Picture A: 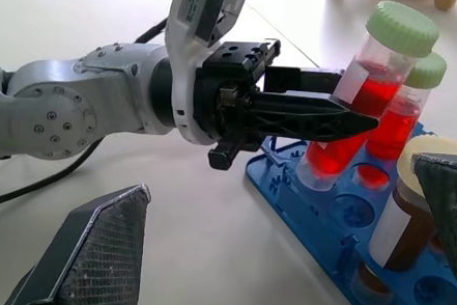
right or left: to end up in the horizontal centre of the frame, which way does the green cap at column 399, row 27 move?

Left

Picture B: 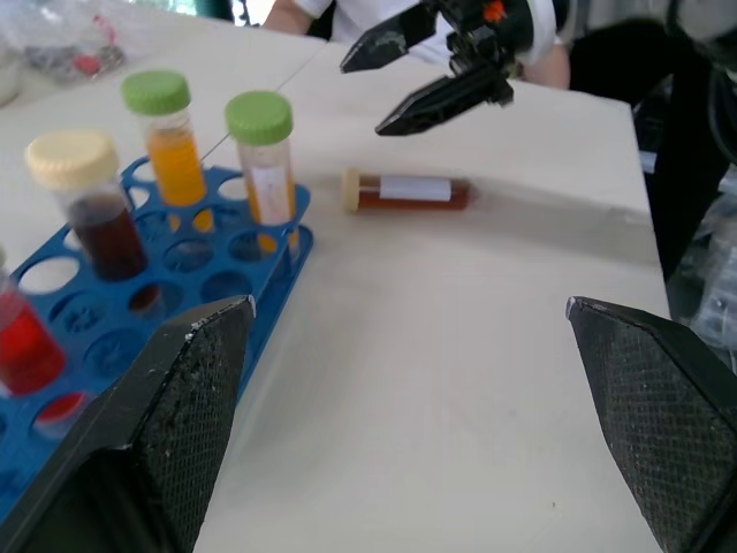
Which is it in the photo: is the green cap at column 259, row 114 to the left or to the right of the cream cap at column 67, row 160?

Right

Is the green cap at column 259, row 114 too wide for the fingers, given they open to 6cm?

No

